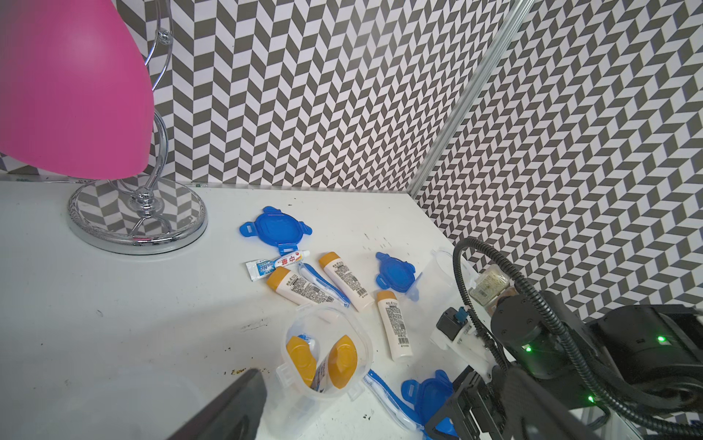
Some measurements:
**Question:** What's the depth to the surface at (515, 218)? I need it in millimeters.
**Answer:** 693mm.

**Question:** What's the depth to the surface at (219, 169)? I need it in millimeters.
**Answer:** 488mm.

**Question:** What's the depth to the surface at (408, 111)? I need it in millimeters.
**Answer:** 678mm.

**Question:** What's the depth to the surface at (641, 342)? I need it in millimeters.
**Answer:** 216mm.

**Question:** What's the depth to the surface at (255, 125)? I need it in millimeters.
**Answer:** 474mm.

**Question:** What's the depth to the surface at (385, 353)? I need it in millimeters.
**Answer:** 402mm.

